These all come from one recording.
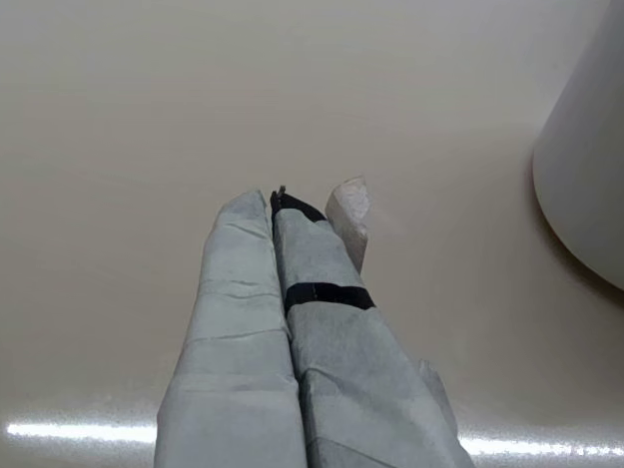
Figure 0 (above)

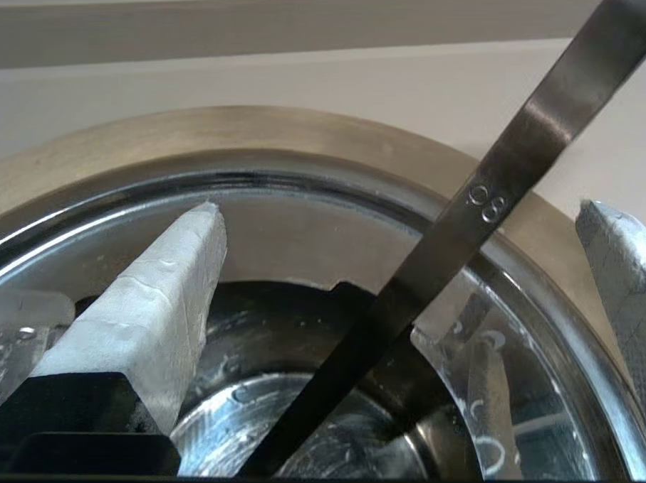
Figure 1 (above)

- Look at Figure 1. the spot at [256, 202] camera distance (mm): 181
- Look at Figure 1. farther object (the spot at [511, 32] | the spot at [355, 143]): spot at [511, 32]
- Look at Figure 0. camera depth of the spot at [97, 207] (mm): 205
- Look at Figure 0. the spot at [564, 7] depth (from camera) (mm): 261
